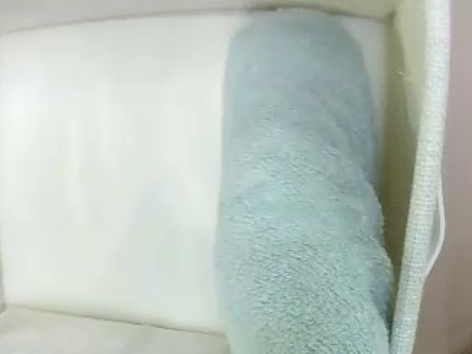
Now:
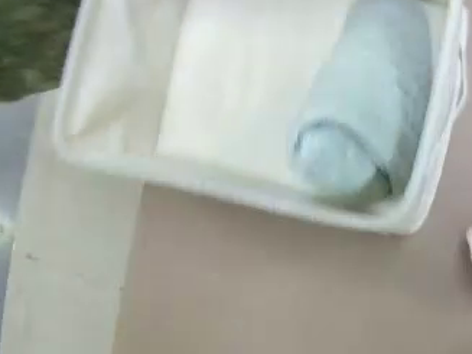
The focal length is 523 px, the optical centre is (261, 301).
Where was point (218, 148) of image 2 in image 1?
[85, 278]
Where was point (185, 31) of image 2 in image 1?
[1, 111]
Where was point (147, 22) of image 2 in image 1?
out of view
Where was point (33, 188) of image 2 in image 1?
out of view
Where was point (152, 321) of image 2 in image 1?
out of view
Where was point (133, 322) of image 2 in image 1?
out of view
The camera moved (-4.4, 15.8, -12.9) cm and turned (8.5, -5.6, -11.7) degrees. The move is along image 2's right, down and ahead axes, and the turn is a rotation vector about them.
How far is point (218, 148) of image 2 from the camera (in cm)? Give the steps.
In image 1: (85, 278)
Lens distortion: too large to triangulate
Depth ~ 47.4 cm
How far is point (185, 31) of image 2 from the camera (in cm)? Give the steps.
In image 1: (1, 111)
Lens distortion: too large to triangulate
Depth ~ 46.7 cm
